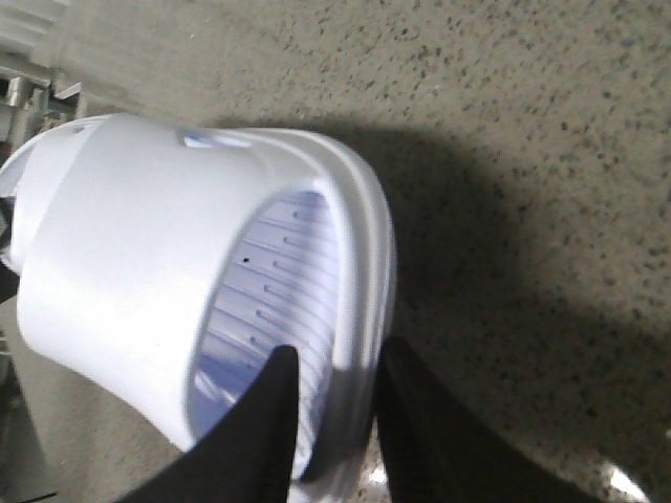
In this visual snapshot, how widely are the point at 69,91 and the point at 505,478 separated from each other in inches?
36.32

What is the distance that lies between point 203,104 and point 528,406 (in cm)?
30.8

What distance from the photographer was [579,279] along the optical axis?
0.450 ft

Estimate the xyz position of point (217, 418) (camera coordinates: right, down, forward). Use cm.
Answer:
(-3.8, 5.5, 15.9)

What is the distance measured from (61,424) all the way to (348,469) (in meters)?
0.512

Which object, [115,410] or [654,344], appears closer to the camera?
[654,344]

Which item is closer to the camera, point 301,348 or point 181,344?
point 181,344

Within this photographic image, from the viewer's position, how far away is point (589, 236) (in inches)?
5.41

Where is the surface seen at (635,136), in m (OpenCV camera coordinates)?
(0.076, -0.027, 0.133)

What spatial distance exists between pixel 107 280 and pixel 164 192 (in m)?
0.030

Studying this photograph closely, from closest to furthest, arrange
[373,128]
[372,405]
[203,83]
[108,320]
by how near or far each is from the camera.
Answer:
[372,405] → [108,320] → [373,128] → [203,83]

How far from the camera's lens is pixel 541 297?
0.474 ft

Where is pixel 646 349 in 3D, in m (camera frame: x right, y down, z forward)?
(0.072, 0.026, 0.122)

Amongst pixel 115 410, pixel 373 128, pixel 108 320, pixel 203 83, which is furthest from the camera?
pixel 115 410

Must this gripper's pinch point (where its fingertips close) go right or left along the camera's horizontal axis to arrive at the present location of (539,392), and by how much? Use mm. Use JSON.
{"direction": "right", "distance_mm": 53}

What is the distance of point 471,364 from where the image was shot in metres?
0.158

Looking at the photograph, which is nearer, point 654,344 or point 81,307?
point 654,344

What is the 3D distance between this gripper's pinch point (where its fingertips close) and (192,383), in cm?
4.2

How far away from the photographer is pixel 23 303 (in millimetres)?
165

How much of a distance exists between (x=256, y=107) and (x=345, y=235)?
0.667 feet

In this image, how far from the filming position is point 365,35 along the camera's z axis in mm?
232

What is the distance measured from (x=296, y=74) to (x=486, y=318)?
0.176m

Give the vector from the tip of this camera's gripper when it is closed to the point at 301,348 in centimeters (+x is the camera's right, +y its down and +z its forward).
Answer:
(-1.3, 0.2, 4.6)

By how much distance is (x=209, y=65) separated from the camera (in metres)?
0.375

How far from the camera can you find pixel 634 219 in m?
0.129

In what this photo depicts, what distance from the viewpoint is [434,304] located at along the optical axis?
0.568ft

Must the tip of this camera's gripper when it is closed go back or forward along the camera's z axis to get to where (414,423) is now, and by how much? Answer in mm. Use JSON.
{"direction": "back", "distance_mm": 33}
